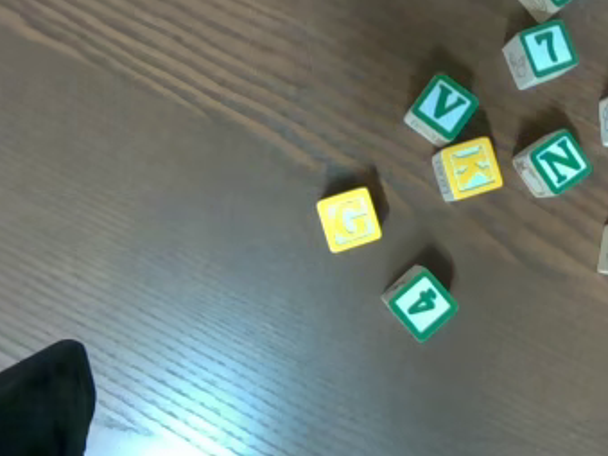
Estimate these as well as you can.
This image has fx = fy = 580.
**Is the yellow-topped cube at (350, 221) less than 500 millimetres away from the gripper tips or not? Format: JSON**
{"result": true}

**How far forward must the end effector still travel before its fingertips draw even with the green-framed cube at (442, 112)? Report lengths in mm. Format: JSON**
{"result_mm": 246}

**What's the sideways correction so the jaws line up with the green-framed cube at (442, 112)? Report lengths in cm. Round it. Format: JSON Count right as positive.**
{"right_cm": 4}

